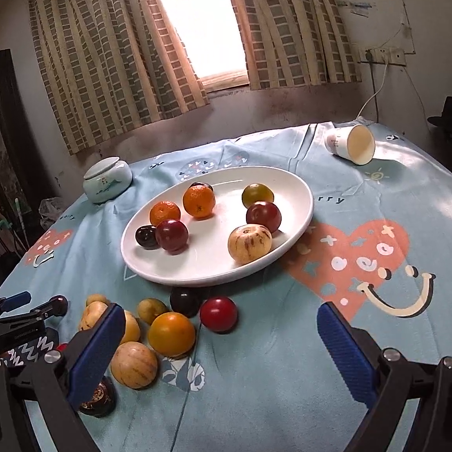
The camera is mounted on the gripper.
(1) If this image were shown on a transparent display and viewed from its front, is the smaller orange at x=163, y=210 to the left or right of the paper cup?
Solution: left
(2) If the photo were read like a map with north at the top, which of the paper cup or the red fruit at x=218, y=313 would be further north?
Solution: the paper cup
(3) A point one quarter of the way from the smaller orange at x=163, y=210 toward the paper cup lies on which side of the smaller orange at x=163, y=210, left or right?
Solution: right
(4) A case fits the paper cup snugly. Would there be room to spare if the red fruit at x=218, y=313 were put in it instead?
Solution: yes
(5) If the image is read out row by row starting from the top, is the paper cup reached after the large orange at x=172, y=333?
Solution: no
